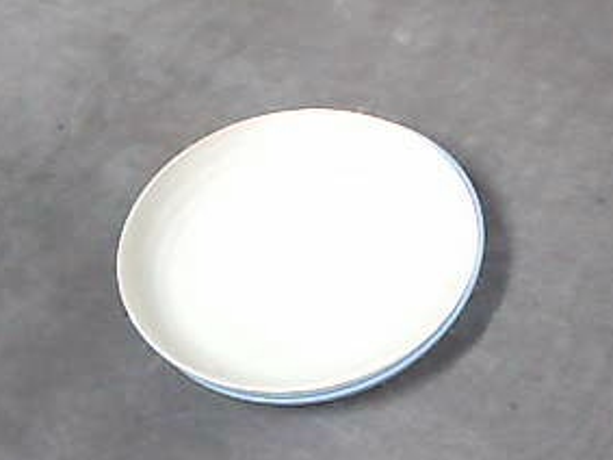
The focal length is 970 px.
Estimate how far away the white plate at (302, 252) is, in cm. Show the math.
Actual size ≈ 21.1 cm
Edge pixels: (118, 256), (481, 256)
Size in the image = 481 − 118 = 363 px
Depth = focal length × actual size / size in the image = 970 × 21.1 / 363 = 56.4 cm
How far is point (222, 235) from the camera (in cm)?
58.6
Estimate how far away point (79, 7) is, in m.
0.762
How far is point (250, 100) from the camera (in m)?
0.663
